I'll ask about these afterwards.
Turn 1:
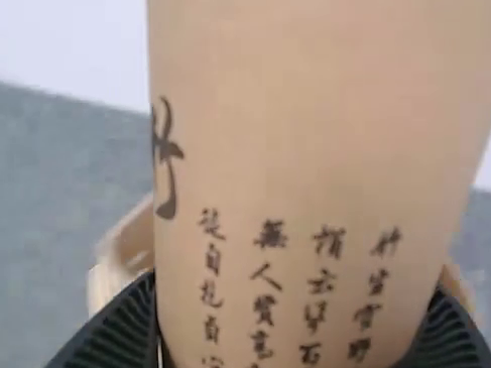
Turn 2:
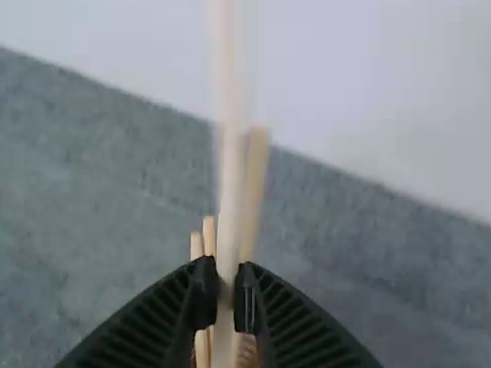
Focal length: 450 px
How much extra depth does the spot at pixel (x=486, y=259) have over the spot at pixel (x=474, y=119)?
About 2.1 inches.
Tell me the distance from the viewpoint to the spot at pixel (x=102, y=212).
About 14.8 inches.
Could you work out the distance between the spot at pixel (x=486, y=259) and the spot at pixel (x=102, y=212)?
About 13.1 inches.
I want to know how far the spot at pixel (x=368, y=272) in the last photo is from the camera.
About 14.7 inches.
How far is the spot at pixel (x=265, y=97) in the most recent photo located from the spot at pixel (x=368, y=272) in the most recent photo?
About 6.9 inches.
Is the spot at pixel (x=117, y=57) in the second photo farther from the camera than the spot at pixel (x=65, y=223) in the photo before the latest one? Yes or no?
Yes.
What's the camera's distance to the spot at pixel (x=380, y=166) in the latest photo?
About 16.4 inches.
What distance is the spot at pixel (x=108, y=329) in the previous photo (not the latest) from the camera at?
About 3.7 inches.
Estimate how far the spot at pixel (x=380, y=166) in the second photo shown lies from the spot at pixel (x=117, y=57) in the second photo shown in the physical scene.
About 10.4 inches.
